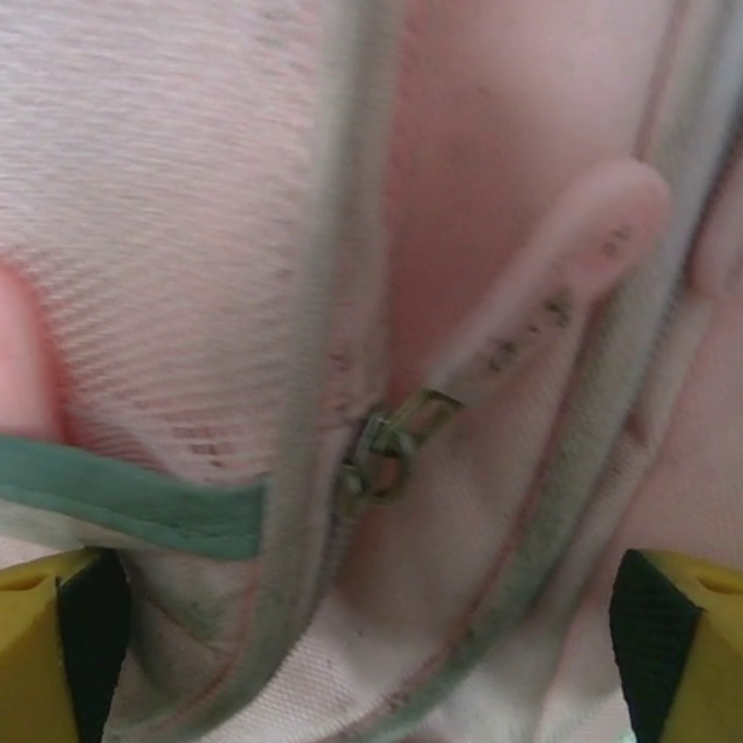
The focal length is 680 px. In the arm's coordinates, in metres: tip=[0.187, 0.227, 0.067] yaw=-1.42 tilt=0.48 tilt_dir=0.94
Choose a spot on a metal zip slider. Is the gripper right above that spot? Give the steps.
Metal zip slider: at (387, 445)
Spot straight below the gripper: (393, 577)
Offset right in the image ~ 0.003 m
Offset up in the image ~ 0.023 m
Image right, in the arm's axes = (cos(yaw), sin(yaw)) = (cos(-1.42), sin(-1.42)) = (0.150, -0.989)
Image up, in the arm's axes = (-sin(yaw), cos(yaw)) = (0.989, 0.150)
Move = offset right * image right + offset up * image up = 0.003 * (0.150, -0.989) + 0.023 * (0.989, 0.150) = (0.023, 0.000) m
Target = tip + move = (0.187, 0.227) + (0.023, 0.000) = (0.210, 0.227) m
Distance to move = sqrt(0.023**2 + 0.000**2) = 0.023 m
Lined up (within 0.02 m)? 0.023 >= 0.02, so no
